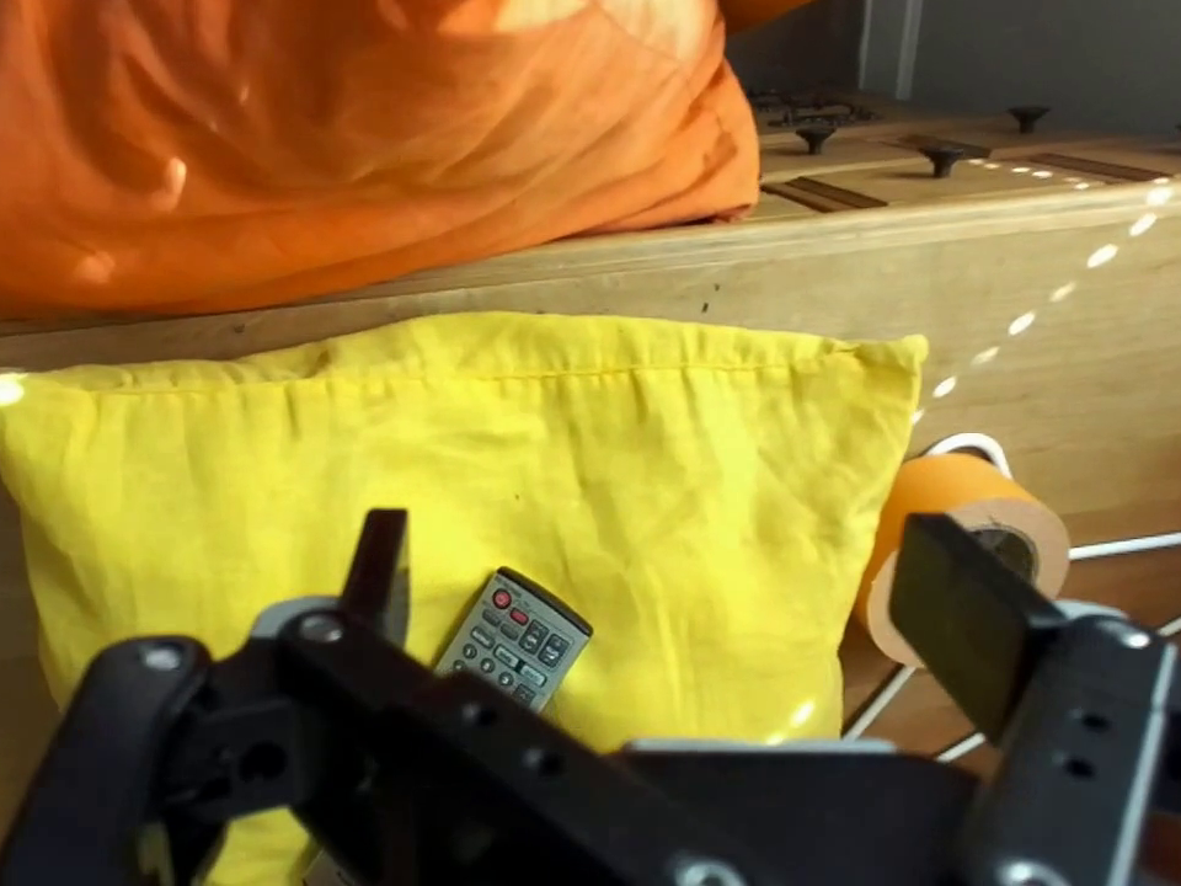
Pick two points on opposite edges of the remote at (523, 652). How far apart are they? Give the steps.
Real span ≈ 5.1 cm
Edges: (466, 615), (562, 677)
Apparent span = sqrt((562 - 466)^2 + (677 - 615)^2) = 114 px
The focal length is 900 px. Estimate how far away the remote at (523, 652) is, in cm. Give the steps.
Distance from the camera = focal length * real span / apparent span = 900 * 5.1 / 114 = 40.3 cm
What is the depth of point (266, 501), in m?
0.373
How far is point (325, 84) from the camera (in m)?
0.268
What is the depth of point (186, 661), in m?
0.107
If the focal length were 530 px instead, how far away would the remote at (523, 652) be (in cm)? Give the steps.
Distance from the camera = focal length * real span / apparent span = 530 * 5.1 / 114 = 23.7 cm
